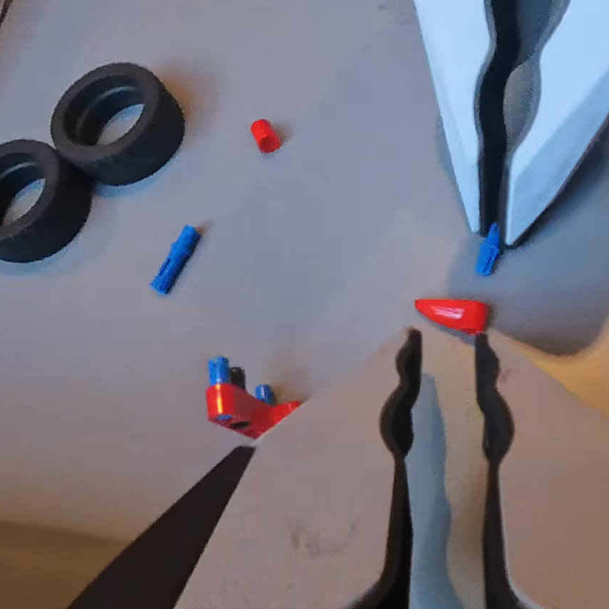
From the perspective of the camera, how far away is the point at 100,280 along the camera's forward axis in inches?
8.84

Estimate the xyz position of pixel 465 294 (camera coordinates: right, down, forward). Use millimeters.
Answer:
(49, -3, 168)

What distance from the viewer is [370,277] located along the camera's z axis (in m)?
0.183

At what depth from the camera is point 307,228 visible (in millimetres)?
201

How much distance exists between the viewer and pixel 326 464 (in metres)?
0.090

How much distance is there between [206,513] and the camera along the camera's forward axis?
85 millimetres

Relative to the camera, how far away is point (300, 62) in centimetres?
23.2

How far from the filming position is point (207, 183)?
0.738 ft

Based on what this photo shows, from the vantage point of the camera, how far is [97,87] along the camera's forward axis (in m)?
0.246
